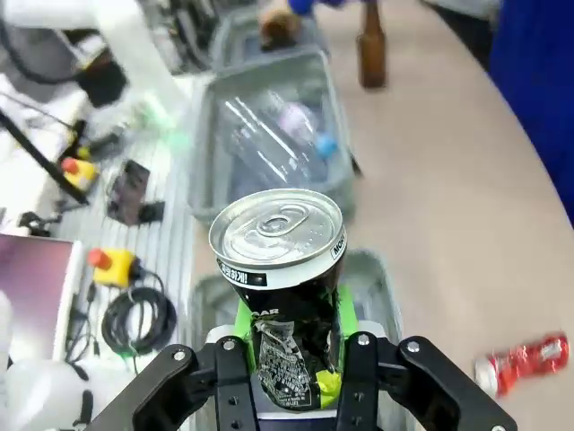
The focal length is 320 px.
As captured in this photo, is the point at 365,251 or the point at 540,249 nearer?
the point at 365,251

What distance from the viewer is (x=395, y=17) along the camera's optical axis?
2.346 feet

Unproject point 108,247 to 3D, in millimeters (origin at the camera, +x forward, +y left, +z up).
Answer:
(678, 419, -57)

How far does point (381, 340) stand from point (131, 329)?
581 millimetres

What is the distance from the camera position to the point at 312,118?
49.1cm

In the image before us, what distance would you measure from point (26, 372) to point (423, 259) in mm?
553

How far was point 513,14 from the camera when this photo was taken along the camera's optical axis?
1.383 ft

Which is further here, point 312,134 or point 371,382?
point 312,134

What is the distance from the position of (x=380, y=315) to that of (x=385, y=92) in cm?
41.8

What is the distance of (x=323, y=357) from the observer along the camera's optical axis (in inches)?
5.05

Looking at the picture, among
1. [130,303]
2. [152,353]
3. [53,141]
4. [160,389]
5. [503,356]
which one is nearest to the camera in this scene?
[160,389]

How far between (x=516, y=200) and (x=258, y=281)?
47.0 centimetres

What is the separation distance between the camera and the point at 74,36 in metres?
2.331

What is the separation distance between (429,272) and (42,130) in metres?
1.105

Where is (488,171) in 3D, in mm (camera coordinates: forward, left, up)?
(443, -316, 82)

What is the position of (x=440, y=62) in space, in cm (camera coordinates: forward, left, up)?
(59.2, -33.0, 34.7)

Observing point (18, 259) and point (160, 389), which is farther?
point (18, 259)

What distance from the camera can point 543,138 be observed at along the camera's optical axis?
1.478 feet

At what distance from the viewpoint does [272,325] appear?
12.2 cm

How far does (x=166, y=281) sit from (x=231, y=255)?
559 millimetres

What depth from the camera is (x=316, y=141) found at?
1.554ft

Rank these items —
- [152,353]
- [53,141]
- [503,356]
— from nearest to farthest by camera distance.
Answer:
1. [503,356]
2. [152,353]
3. [53,141]

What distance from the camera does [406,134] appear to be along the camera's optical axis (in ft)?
1.661
